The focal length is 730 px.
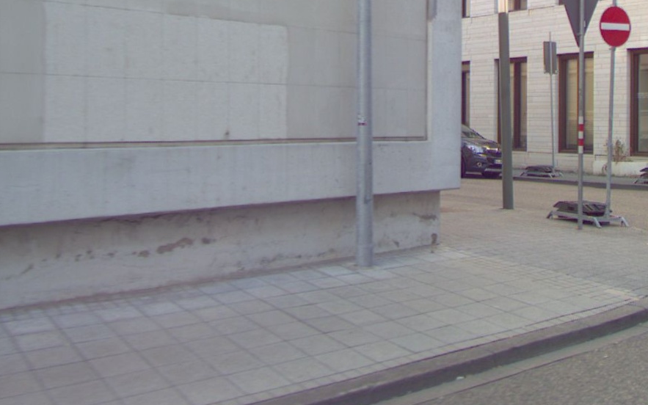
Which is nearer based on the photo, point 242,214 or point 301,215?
point 242,214

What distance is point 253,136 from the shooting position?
631cm

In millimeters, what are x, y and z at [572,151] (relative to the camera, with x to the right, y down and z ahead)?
(7653, -1519, 22316)

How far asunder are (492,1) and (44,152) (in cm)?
2144

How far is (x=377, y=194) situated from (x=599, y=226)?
13.8ft

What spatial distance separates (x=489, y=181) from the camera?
18051 millimetres

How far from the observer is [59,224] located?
5.43m

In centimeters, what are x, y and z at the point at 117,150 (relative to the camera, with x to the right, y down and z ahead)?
(-155, -39, 551)

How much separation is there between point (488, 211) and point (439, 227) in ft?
8.49

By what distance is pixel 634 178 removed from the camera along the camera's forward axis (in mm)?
18665

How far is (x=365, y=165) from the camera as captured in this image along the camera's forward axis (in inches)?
266

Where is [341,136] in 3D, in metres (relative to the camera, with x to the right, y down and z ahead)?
(0.17, -0.62, 6.93)

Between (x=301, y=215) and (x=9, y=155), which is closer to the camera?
(x=9, y=155)

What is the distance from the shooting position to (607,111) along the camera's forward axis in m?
21.3

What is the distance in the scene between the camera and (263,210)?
6560mm

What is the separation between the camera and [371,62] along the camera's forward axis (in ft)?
22.4

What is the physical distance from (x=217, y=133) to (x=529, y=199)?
9495 mm

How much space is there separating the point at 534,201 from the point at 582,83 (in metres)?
9.81

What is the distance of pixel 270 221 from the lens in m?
6.63

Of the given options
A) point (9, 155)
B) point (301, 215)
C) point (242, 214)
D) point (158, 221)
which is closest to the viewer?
point (9, 155)

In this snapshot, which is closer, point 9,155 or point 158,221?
point 9,155

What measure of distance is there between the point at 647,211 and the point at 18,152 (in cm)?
1038

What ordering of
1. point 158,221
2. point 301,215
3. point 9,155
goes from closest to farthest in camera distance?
1. point 9,155
2. point 158,221
3. point 301,215
